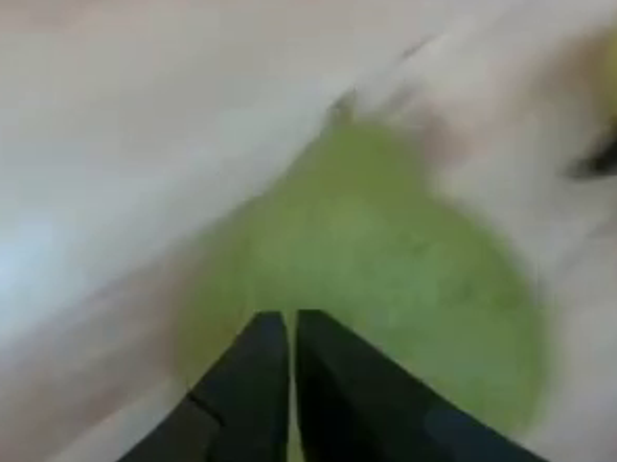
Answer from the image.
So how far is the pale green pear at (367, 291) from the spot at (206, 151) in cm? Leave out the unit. 6.2
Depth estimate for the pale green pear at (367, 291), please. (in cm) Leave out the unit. 20.1
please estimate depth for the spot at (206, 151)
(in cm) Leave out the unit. 19.4
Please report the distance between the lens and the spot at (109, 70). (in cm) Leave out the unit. 19.0
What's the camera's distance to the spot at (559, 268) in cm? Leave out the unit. 22.9
